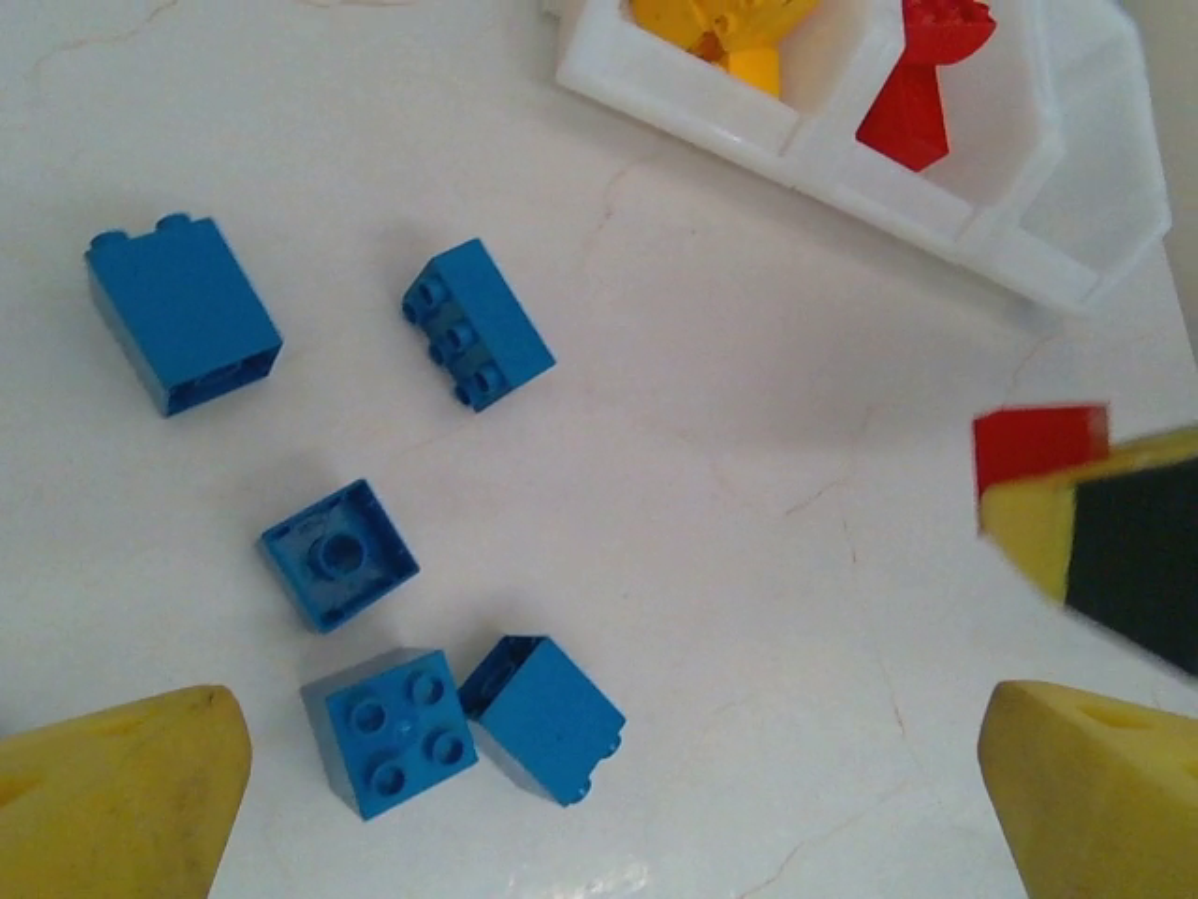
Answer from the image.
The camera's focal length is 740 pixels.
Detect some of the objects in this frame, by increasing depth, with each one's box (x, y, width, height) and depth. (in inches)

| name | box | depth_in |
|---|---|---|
| blue toy brick | [301, 650, 176, 170] | 7.2 |
| blue toy brick | [84, 214, 199, 202] | 7.3 |
| blue toy brick | [260, 479, 159, 154] | 8.1 |
| blue toy brick | [460, 637, 165, 168] | 8.3 |
| red toy brick | [973, 405, 137, 95] | 8.8 |
| blue toy brick | [402, 238, 152, 174] | 8.9 |
| yellow toy brick | [721, 47, 60, 50] | 12.6 |
| red toy brick | [855, 66, 94, 106] | 13.8 |
| white plastic tray | [545, 0, 625, 311] | 18.3 |

